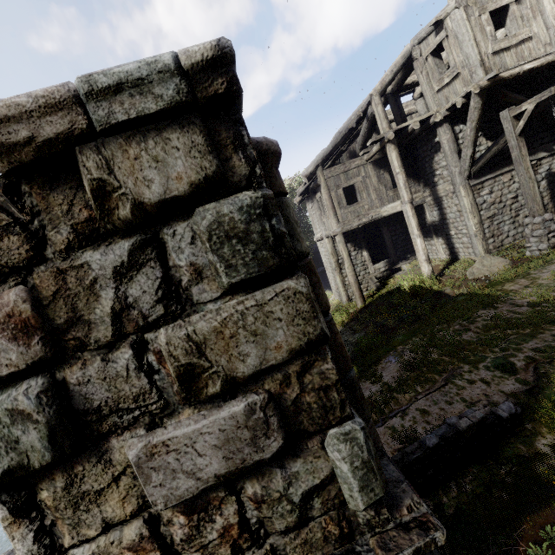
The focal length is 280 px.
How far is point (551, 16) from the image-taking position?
8.75 meters

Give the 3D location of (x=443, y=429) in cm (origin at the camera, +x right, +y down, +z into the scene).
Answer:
(243, 223, 406)

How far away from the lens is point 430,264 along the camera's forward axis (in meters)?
11.6

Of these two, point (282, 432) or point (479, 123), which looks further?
point (479, 123)

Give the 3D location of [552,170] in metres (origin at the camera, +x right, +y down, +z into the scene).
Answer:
(11.08, -4.31, 11.16)

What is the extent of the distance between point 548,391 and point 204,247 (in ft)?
18.8

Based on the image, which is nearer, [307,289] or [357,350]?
[307,289]

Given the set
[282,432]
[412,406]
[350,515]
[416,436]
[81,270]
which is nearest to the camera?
[81,270]

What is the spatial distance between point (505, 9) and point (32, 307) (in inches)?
570

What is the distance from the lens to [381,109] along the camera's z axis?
36.4ft

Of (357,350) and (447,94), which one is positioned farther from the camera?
(447,94)

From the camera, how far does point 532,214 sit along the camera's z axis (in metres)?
9.18

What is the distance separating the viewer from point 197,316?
6.33 ft

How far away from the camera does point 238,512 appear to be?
6.74 feet

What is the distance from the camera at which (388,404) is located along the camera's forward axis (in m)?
6.03

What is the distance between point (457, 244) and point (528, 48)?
6973 mm

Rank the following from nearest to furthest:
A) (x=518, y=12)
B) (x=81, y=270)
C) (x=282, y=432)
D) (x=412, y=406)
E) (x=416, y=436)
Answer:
(x=81, y=270) < (x=282, y=432) < (x=416, y=436) < (x=412, y=406) < (x=518, y=12)

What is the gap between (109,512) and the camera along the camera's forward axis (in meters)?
1.93

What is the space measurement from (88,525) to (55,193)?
2.27m

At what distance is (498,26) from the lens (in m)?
10.9

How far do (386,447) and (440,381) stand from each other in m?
1.89

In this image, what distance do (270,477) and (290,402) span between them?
58 centimetres

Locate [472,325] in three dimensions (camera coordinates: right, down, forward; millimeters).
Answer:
(4916, 1215, 7008)
